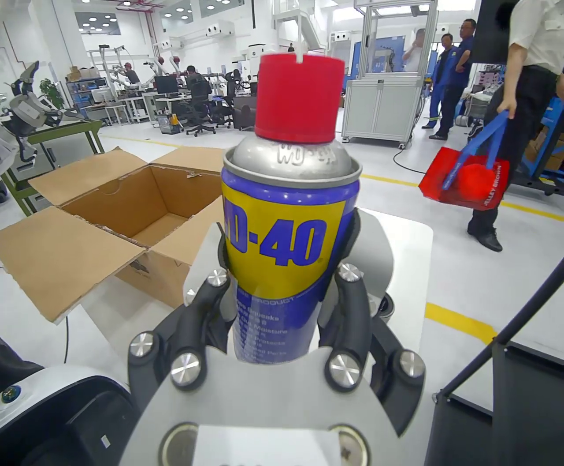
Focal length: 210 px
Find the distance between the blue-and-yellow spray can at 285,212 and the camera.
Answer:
7.8cm
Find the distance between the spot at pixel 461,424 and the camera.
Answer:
59.0cm
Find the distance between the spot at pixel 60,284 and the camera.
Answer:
22.6cm
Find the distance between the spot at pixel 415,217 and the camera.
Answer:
164.0cm
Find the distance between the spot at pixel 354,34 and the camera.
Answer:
418.1cm
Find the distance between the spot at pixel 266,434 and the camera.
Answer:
4.4cm
